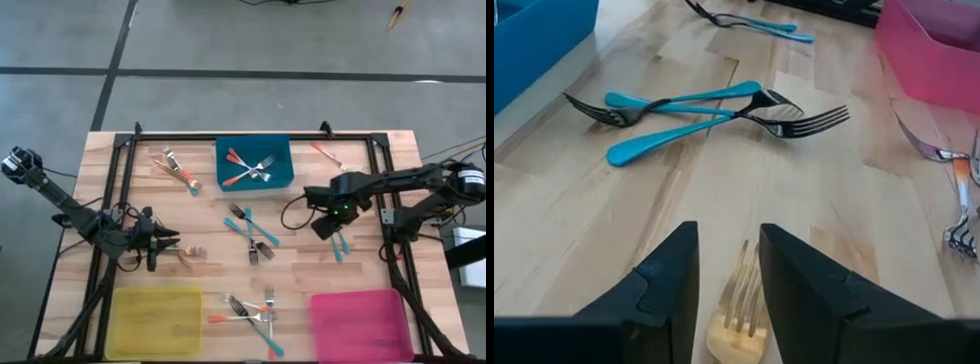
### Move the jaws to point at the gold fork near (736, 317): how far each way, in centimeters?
Slide 1.0cm to the right and 8.0cm down.

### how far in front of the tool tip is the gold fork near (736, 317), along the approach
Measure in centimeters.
About 6.0cm along the axis.

